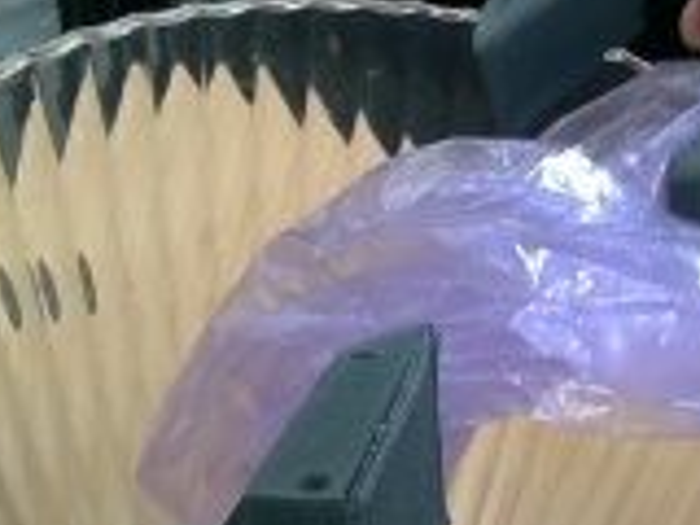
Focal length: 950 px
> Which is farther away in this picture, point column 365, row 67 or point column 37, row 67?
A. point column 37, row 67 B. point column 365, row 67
B.
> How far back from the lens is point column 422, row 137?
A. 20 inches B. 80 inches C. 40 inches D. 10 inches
D.
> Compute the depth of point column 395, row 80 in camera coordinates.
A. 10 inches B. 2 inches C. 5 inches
A.
